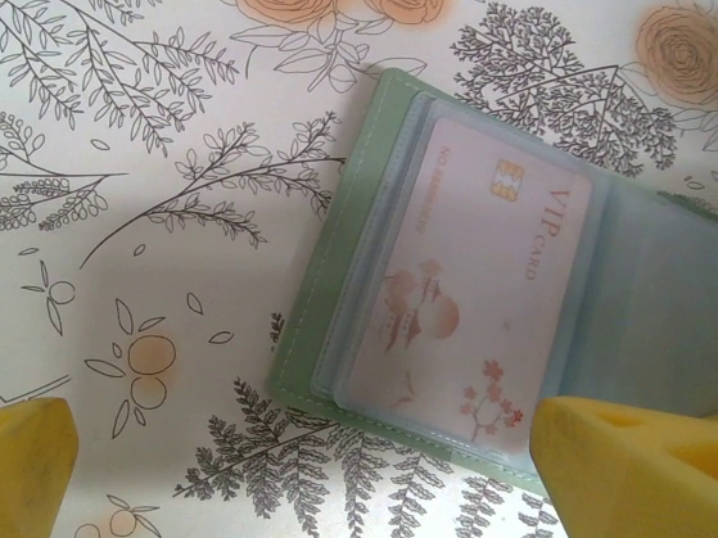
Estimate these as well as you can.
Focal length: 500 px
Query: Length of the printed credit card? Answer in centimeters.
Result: 8.8
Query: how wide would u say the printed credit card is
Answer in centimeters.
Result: 5.3
